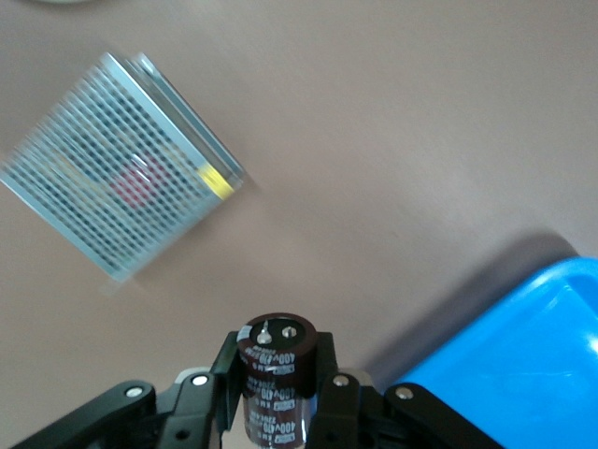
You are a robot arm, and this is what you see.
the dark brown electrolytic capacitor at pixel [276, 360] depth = 0.128 m
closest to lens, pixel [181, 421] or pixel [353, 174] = pixel [181, 421]
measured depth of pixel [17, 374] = 0.325 m
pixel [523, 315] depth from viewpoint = 0.317 m
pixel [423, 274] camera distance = 0.302 m
